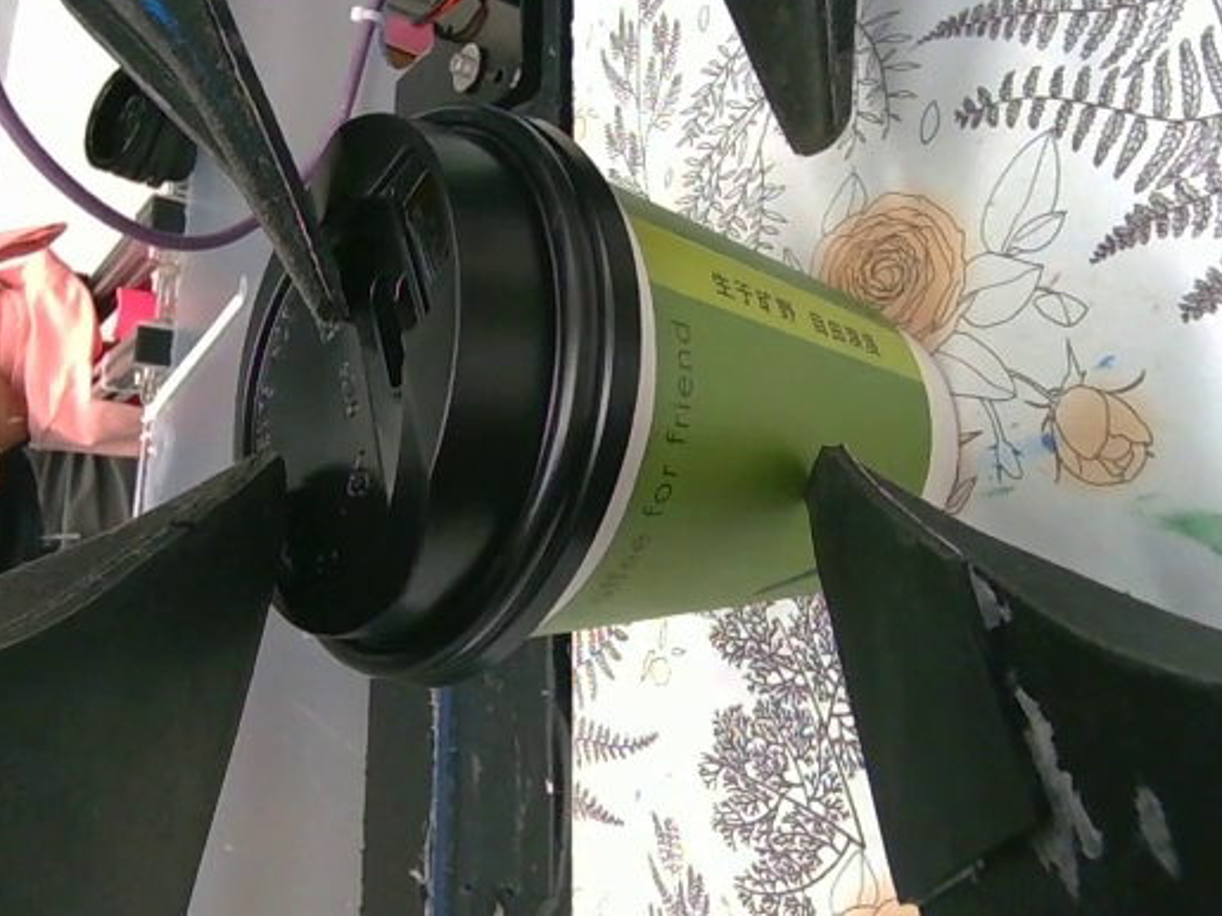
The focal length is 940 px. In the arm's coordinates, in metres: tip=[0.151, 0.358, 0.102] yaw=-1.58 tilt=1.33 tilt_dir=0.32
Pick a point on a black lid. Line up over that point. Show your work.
Black lid: at (449, 435)
Spot straight below the gripper: (549, 476)
Offset right in the image ≈ 0.024 m, after correcting for the viewing angle (in raw pixels, the point is left of the landing spot)
Offset up in the image ≈ -0.002 m
Image right, in the arm's axes = (cos(yaw), sin(yaw)) = (cos(-1.58), sin(-1.58)) = (-0.009, -1.000)
Image up, in the arm's axes = (-sin(yaw), cos(yaw)) = (1.000, -0.009)
Move = offset right × image right + offset up × image up = 0.024 × (-0.009, -1.000) + (-0.002) × (1.000, -0.009) = (-0.002, -0.024) m
Target = tip + move = (0.151, 0.358) + (-0.002, -0.024) = (0.149, 0.334) m
Length of the move = √((-0.002)² + (-0.024)²) = 0.024 m
Lined up before the move (within 0.02 m)? 0.024 ≥ 0.02, so no
